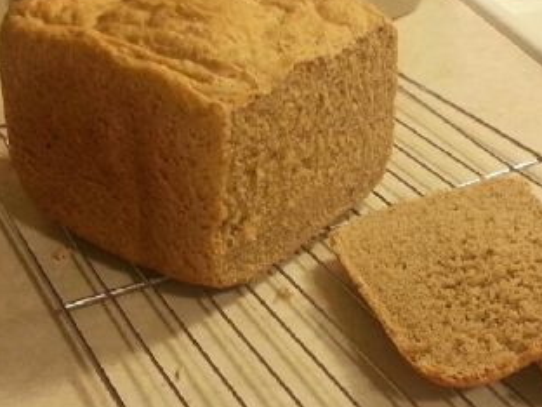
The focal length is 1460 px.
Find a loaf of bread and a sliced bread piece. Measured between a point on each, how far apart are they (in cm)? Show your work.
Loaf of bread: at (198, 110), depth ~ 64.4 cm
Sliced bread piece: at (480, 279), depth ~ 65.4 cm
Offset across the image ~ 14.6 cm
Depth offset = 65.4 - 64.4 = 1.0 cm
Distance = sqrt(offset across the image**2 + depth offset**2) = sqrt(14.6**2 + 1.0**2) = 14.6 cm
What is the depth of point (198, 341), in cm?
64.8
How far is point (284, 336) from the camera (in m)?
0.653
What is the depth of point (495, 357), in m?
0.618
